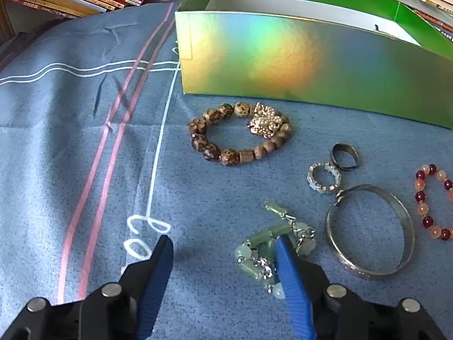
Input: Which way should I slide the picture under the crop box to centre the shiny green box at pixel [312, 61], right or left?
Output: Left.
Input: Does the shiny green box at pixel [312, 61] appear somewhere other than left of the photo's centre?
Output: Yes.
